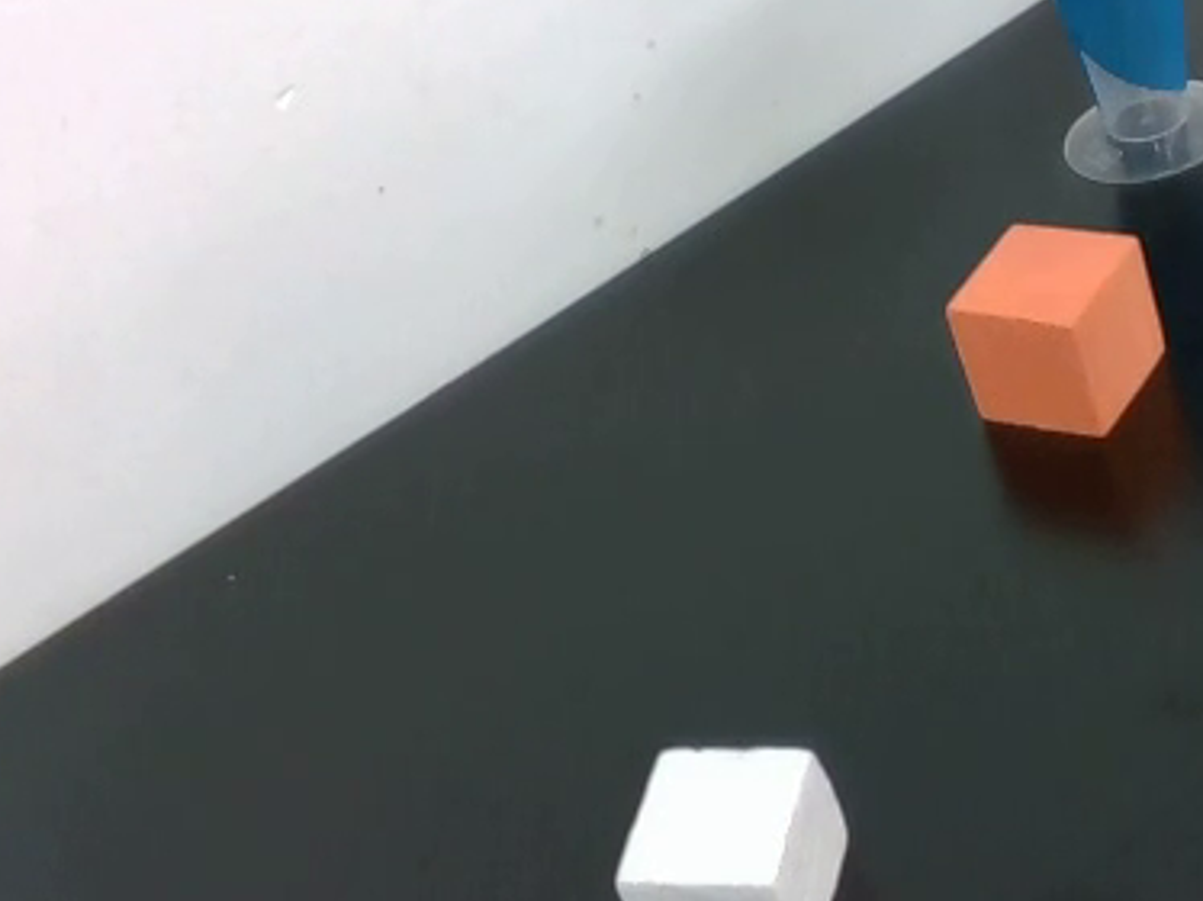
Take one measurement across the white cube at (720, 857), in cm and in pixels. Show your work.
Actual size: about 4.5 cm
Edge pixels: (622, 857), (841, 857)
Size in the image = 841 - 622 = 219 px
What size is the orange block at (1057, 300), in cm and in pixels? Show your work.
Actual size: about 4.9 cm
Edge pixels: (1045, 425), (1065, 229)
Size in the image = sqrt((1065 - 1045)^2 + (425 - 229)^2) = 197 px
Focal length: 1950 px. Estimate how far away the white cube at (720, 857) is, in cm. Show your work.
Distance = focal length * actual size / size in the image = 1950 * 4.5 / 219 = 40.1 cm
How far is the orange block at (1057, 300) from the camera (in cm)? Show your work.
Distance = focal length * actual size / size in the image = 1950 * 4.9 / 197 = 48.5 cm
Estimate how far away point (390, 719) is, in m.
0.49
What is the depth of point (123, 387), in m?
0.55
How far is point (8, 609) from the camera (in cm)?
55.9
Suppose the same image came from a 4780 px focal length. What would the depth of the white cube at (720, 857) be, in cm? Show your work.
Distance = focal length * actual size / size in the image = 4780 * 4.5 / 219 = 98.2 cm
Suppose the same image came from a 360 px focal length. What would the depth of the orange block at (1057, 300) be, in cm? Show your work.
Distance = focal length * actual size / size in the image = 360 * 4.9 / 197 = 9.0 cm
